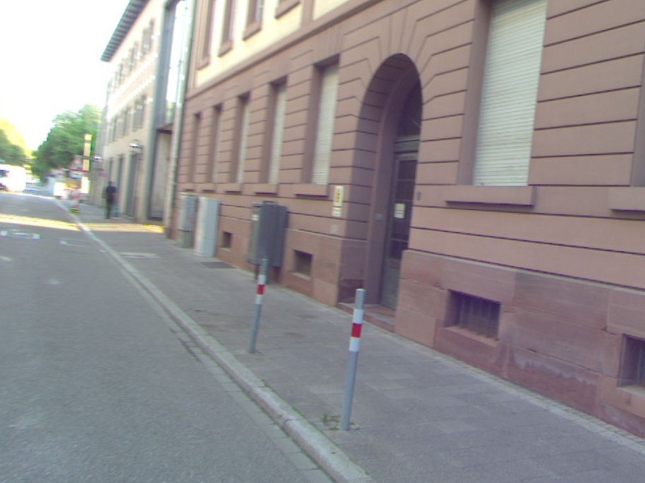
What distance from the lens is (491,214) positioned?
7350 mm

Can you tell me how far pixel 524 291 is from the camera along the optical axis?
667cm

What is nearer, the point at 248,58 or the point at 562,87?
the point at 562,87

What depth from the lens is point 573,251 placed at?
6157 millimetres

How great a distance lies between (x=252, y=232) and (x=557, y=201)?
9941mm

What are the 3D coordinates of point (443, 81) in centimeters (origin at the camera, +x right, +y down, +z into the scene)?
(151, -192, 852)

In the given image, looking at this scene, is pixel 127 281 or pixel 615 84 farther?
pixel 127 281

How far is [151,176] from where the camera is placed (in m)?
32.3

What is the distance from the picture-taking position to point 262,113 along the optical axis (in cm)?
1578

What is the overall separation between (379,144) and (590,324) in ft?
19.0

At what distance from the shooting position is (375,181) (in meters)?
11.0

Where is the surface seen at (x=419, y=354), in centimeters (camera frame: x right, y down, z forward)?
(113, 125, 792)

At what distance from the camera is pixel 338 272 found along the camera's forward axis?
36.2ft

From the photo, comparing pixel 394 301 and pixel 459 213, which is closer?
pixel 459 213

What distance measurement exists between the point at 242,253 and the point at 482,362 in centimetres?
974

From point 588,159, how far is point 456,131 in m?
2.34

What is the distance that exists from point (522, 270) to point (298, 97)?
782cm

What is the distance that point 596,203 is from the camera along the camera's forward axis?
5920 mm

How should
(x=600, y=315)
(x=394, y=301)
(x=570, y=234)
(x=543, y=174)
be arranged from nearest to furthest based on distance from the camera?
(x=600, y=315) < (x=570, y=234) < (x=543, y=174) < (x=394, y=301)

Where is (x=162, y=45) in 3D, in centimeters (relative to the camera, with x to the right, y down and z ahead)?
(-707, -846, 3204)

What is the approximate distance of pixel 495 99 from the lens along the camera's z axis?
25.8 feet

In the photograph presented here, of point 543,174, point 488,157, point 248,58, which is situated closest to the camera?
point 543,174

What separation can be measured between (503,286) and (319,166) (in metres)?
6.43
